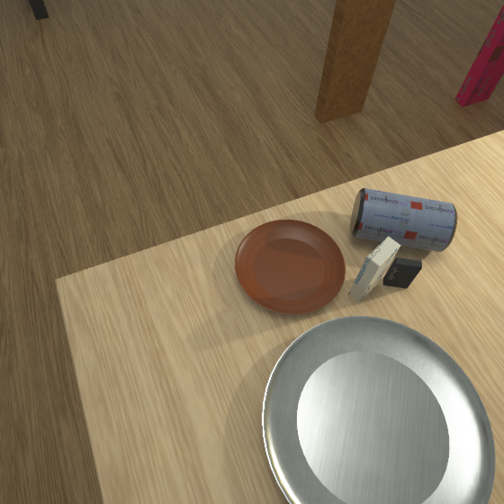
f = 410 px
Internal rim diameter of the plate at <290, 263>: 0.14 m
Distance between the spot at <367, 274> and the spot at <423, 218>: 0.12 m
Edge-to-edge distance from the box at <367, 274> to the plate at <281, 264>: 0.01 m
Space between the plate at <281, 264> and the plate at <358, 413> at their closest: 0.02 m
